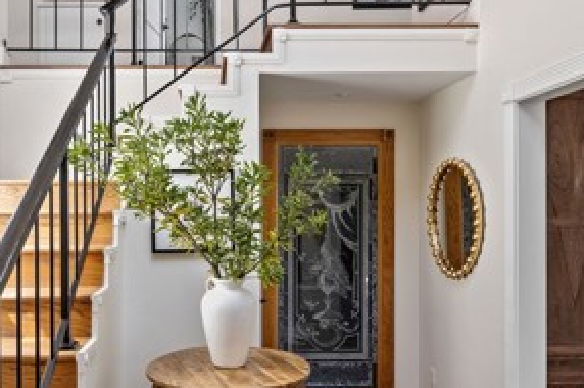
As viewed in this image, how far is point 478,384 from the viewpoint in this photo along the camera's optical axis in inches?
139

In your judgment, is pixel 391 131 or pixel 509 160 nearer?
pixel 509 160

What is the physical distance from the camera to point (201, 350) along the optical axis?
2859 mm

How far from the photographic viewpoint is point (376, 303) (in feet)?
15.1

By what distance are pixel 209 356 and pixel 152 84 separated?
1.87 meters

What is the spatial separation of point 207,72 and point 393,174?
164 cm

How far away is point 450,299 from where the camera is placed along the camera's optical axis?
397 centimetres

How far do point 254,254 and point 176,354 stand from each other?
65cm

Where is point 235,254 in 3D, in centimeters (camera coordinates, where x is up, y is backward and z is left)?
(-27, -259, 26)

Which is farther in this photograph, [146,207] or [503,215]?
[503,215]

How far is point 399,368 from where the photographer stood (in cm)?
456

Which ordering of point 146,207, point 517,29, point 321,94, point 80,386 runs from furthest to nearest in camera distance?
point 321,94 → point 517,29 → point 146,207 → point 80,386

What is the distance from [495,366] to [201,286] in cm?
166

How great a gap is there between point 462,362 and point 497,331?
1.82 feet

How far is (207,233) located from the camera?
102 inches

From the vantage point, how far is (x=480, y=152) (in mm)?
3551

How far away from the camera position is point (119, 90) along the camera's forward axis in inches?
144

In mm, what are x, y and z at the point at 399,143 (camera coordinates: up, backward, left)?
(371, -4646, -784)

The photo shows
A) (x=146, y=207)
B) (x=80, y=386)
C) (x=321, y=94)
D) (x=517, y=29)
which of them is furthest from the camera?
(x=321, y=94)

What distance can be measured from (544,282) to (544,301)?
3.6 inches

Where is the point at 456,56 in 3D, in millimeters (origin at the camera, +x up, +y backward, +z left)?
(790, -3602, -923)

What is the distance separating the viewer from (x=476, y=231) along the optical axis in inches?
139
